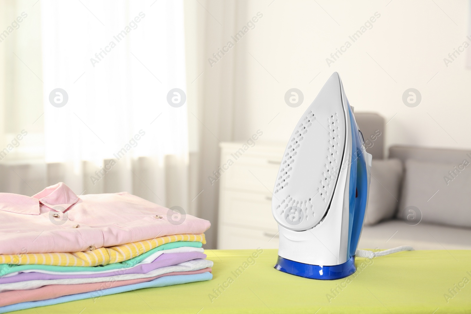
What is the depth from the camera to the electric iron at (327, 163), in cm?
71.0
